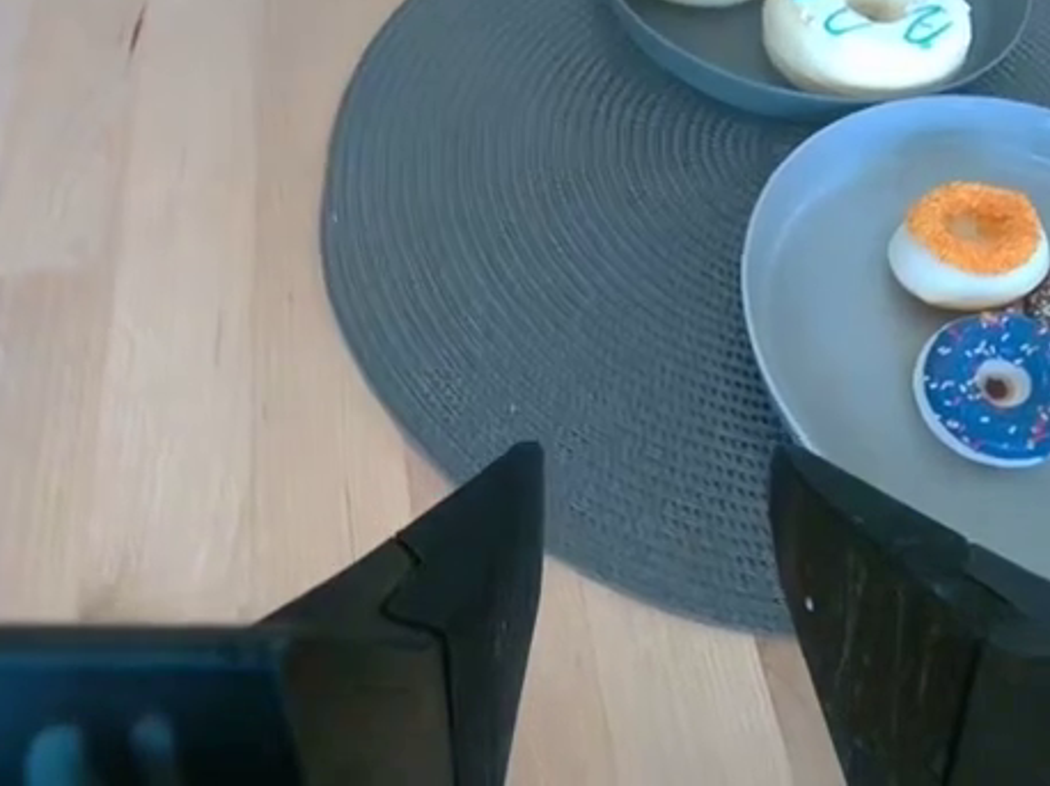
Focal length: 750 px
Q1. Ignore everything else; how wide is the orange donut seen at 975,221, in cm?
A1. About 4.1 cm, judging by the image.

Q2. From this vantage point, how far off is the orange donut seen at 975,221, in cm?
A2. I'd say 24.9 cm.

